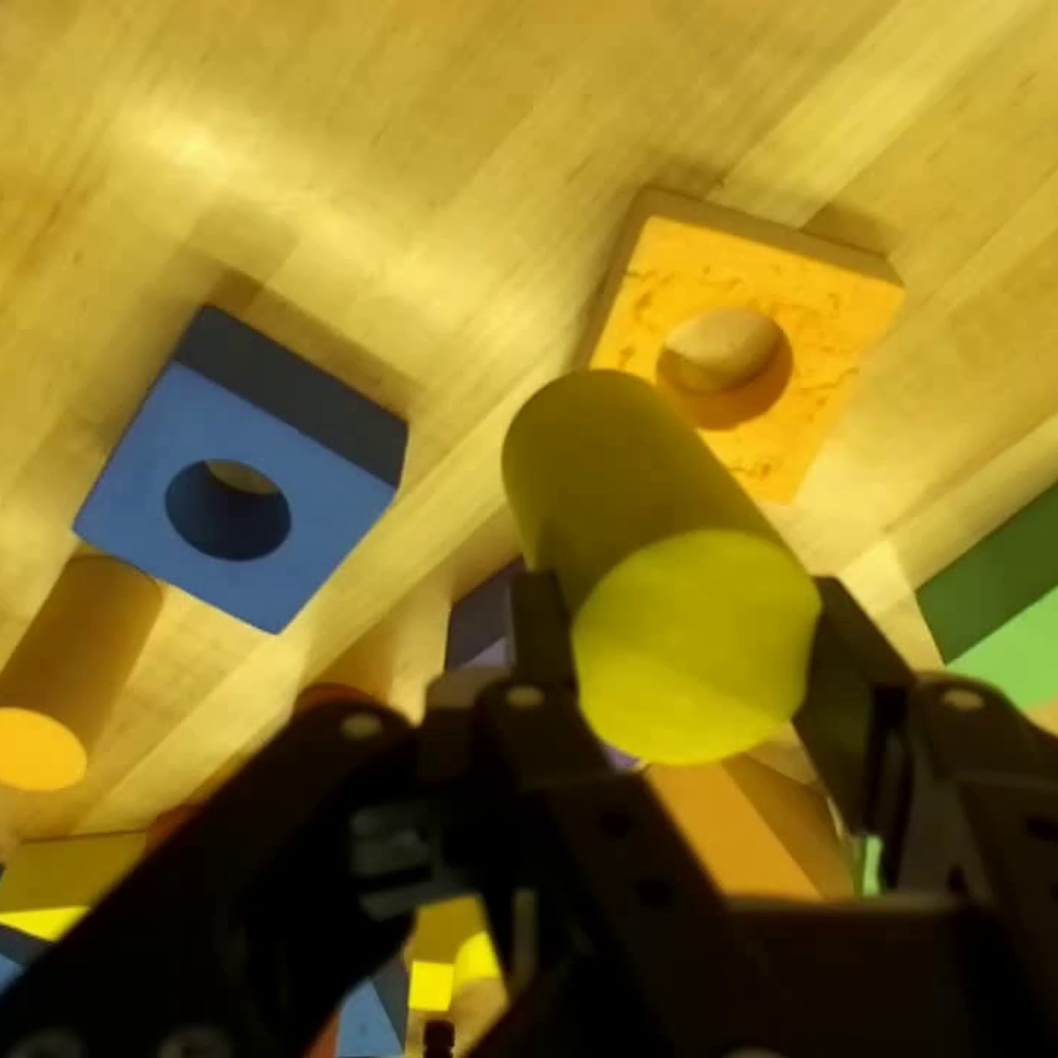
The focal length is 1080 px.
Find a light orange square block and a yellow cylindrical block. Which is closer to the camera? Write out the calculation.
Light orange square block: pixel (704, 259), depth ≈ 28.3 cm
Yellow cylindrical block: pixel (692, 600), depth ≈ 14.8 cm
Depths: 14.8 < 28.3
Closer: yellow cylindrical block
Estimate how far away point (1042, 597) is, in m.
0.327
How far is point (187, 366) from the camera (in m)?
0.294
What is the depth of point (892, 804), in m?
0.132
